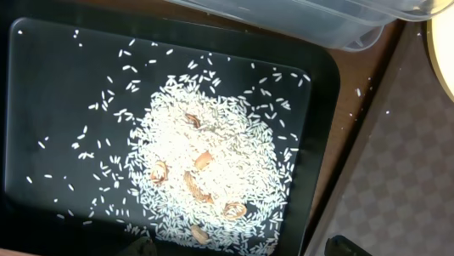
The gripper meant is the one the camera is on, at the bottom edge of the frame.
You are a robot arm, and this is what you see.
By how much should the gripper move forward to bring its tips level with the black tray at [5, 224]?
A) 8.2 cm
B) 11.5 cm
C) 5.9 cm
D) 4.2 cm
B
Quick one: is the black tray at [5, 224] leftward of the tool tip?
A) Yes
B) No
A
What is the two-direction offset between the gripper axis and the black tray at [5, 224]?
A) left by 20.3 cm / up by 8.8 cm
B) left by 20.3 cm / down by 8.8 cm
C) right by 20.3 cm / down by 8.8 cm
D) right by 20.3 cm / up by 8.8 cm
B
